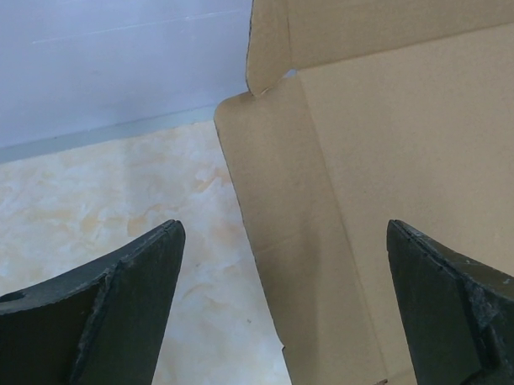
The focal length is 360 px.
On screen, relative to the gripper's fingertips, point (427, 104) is higher.
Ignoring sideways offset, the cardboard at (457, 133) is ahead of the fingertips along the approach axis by 8.5 cm.
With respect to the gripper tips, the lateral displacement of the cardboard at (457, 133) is 10.6 cm right.
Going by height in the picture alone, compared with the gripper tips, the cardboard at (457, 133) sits higher.
